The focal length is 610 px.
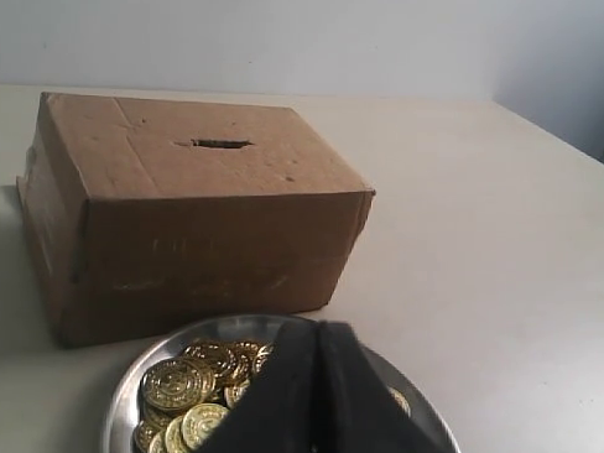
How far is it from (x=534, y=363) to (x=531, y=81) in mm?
795

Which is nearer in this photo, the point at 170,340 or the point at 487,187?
the point at 170,340

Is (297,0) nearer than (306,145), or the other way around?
(306,145)

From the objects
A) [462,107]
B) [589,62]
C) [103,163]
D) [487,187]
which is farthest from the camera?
[589,62]

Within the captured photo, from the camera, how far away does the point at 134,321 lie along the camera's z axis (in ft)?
1.228

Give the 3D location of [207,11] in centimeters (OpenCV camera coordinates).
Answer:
(-11.0, -25.0, 70.5)

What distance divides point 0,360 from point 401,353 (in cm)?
25.7

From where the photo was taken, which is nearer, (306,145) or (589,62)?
(306,145)

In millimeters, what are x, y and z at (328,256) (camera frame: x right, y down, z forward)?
(19, 21, 427)

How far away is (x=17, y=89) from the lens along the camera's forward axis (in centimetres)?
62.6

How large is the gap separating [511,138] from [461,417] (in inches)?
25.33

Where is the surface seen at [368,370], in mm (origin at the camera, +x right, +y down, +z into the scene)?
(10, 23, 97)

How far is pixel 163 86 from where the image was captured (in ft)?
2.413

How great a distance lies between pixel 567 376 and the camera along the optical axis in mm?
472

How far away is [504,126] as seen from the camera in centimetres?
98.8

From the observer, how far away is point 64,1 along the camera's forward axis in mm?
618

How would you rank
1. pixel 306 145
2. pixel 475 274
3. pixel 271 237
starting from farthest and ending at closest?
pixel 475 274, pixel 306 145, pixel 271 237

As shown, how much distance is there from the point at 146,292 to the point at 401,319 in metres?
0.205

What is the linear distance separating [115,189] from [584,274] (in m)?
0.496

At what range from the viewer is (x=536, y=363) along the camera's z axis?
0.476m

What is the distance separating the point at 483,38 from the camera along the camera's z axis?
98.7cm

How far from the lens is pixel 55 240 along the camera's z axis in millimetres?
356

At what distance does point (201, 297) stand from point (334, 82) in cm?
55.8
